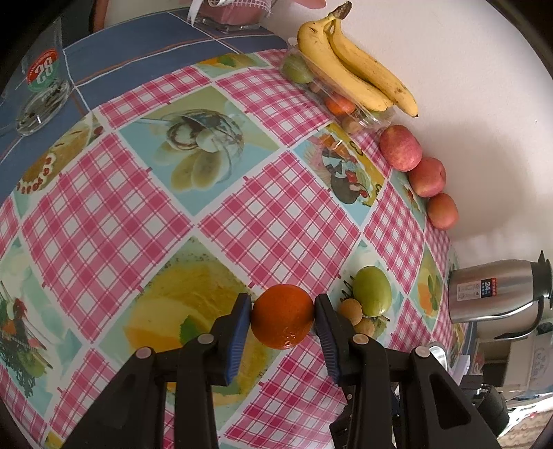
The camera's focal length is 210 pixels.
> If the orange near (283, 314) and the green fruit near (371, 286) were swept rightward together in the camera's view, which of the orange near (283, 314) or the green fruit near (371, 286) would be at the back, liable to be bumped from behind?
The orange
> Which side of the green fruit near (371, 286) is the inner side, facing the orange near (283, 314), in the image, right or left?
Left
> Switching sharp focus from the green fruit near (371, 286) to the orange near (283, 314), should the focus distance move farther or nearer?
Nearer
